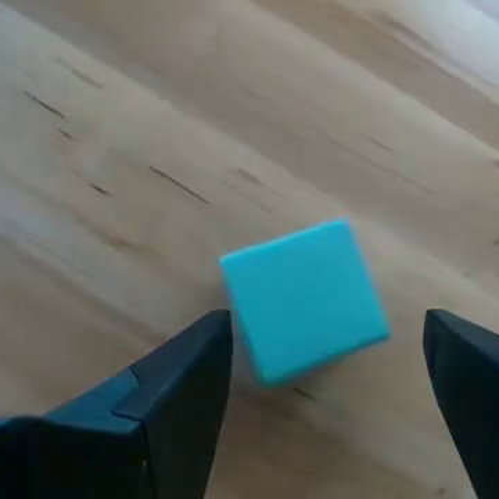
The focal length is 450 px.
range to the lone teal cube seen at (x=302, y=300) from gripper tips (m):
0.014
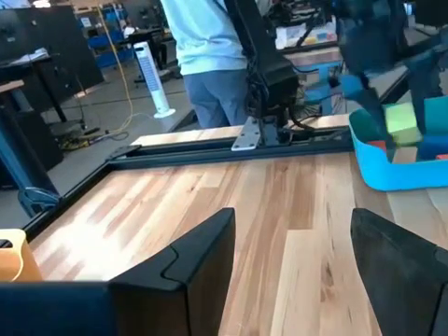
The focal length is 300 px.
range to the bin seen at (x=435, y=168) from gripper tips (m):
0.337
